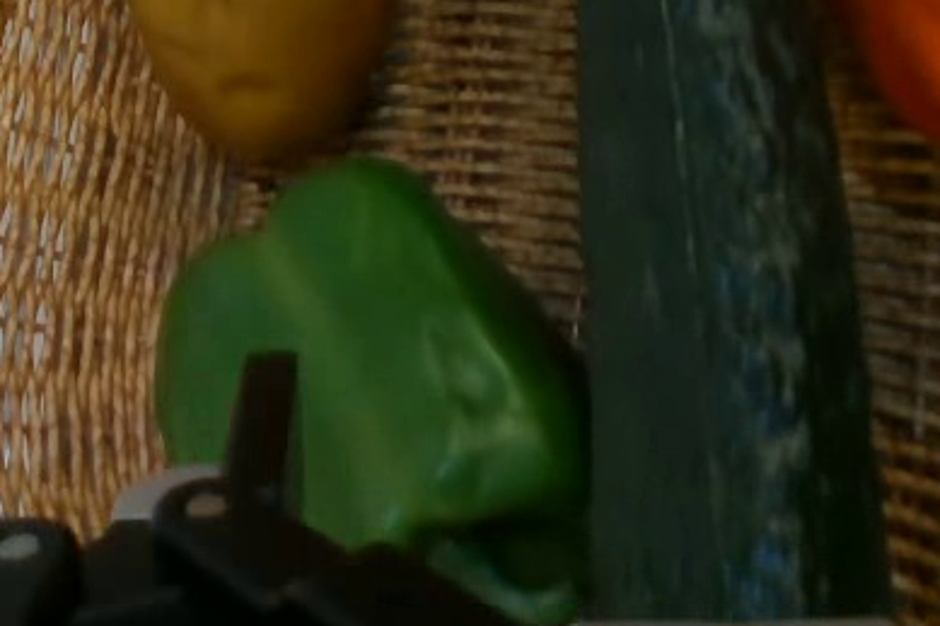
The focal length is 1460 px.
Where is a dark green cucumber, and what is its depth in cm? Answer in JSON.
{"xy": [735, 467], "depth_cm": 19.5}
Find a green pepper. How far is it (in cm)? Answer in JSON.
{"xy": [438, 387], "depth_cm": 22.8}
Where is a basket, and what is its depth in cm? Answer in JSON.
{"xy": [37, 199], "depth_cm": 31.7}
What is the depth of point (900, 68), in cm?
22.5
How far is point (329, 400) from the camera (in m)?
0.235
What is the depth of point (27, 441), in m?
0.306
